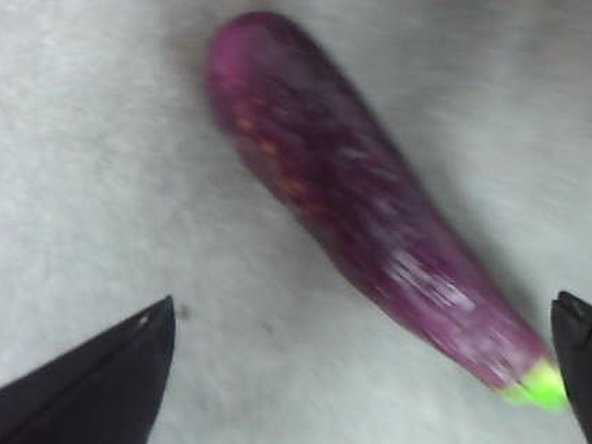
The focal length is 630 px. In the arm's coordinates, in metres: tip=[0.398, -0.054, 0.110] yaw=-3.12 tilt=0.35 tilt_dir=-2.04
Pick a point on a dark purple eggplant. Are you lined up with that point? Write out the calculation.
Dark purple eggplant: at (297, 122)
Where the gripper would land: (327, 260)
Error right in the image: about -0.010 m
Error up in the image: about 0.043 m
Image right, in the arm's axes = (cos(yaw), sin(yaw)) = (cos(-3.12), sin(-3.12)) = (-1.000, -0.022)
Image up, in the arm's axes = (-sin(yaw), cos(yaw)) = (0.022, -1.000)
Move = error right * image right + error up * image up = -0.010 * (-1.000, -0.022) + 0.043 * (0.022, -1.000) = (0.011, -0.043) m
Target = tip + move = (0.398, -0.054) + (0.011, -0.043) = (0.409, -0.097) m
Length of the move = sqrt(0.011^2 + (-0.043)^2) = 0.044 m
Lined up (within 0.02 m)? 0.044 >= 0.02, so no
